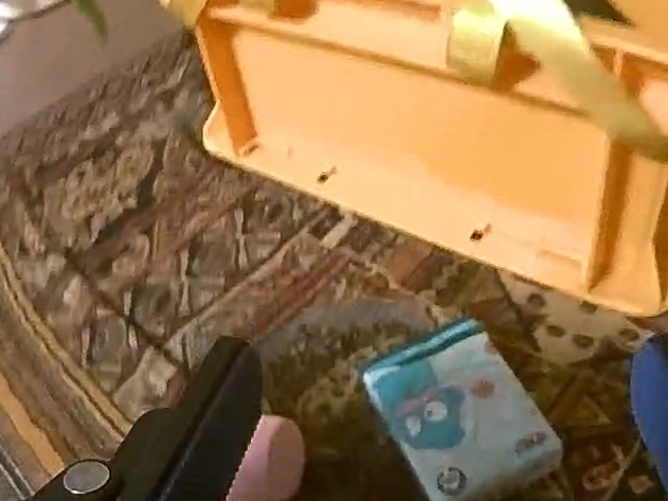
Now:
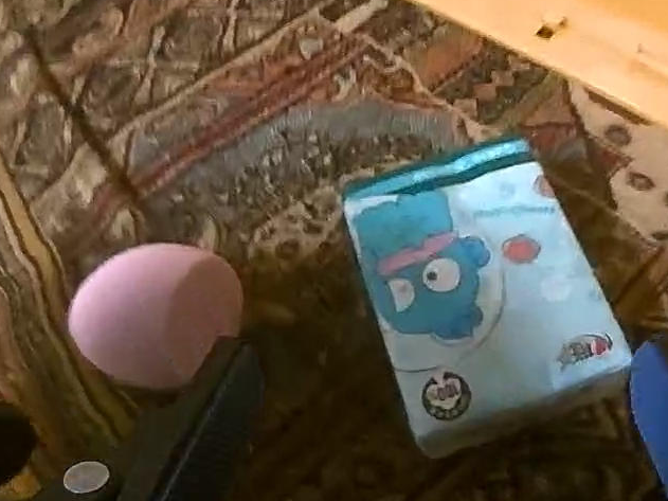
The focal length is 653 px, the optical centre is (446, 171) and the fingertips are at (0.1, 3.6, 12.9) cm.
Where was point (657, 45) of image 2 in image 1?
[556, 233]
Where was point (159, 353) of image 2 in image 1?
[260, 491]
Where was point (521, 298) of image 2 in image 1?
[487, 418]
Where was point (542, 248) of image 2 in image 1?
[495, 386]
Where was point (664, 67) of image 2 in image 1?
[561, 250]
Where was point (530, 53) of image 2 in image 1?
[467, 252]
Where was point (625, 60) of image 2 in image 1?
[534, 249]
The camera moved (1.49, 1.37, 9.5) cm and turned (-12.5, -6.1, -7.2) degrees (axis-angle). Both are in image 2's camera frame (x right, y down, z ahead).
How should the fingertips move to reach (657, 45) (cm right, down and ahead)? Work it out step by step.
Same point in image 1: (556, 233)
Lens distortion: too large to triangulate
Depth ≈ 19.6 cm
Right of the camera ≈ 6.7 cm
Down from the camera ≈ -4.0 cm
From the fingertips = (right, down, depth) - fingertips = (6.7, -4.0, 19.6) - (0.1, 3.6, 12.9) = (6.6, -7.6, 6.7) cm
Would closing now pinch that exact spot? no
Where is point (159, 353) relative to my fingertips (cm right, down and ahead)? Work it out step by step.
Same point in image 1: (260, 491)
Lens distortion: significant, but it mostly cancels in the depth
Corrected for the turn = (260, 491) rotated by (12.5, 6.1, 7.2) degrees = (318, 305)
Parallax in x = 318 - 159 = 159 px
Pixels from centre = 318 - 446 = -128 px
Depth = (focal length · move right - pixels from centre · move ahead) / parallax = (653 · 1.49 - (-128) · 9.5) / 159 = (972.97 - (-1216)) / 159 = 2188.97 / 159 = 13.8 cm
Right of the camera ≈ -6.7 cm
Down from the camera ≈ 4.2 cm
From the fingertips = (right, down, depth) - fingertips = (-6.7, 4.2, 13.8) - (0.1, 3.6, 12.9) = (-6.8, 0.6, 0.9) cm
Would closing now pinch that exact spot? no
